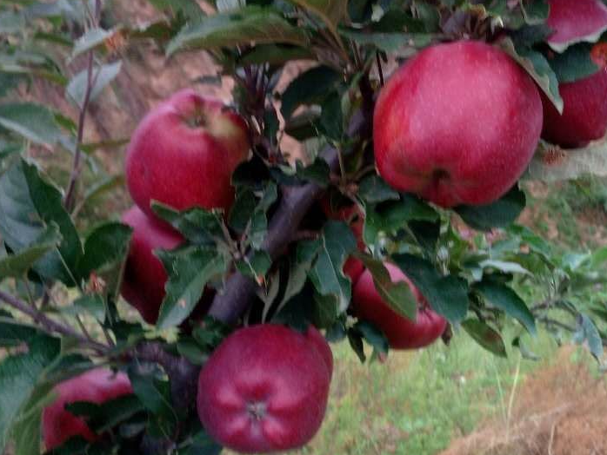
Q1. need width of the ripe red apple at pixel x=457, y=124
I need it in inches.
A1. Somewhere near 3.0 in.

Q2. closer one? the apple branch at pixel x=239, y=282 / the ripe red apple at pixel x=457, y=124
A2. That would be the ripe red apple.

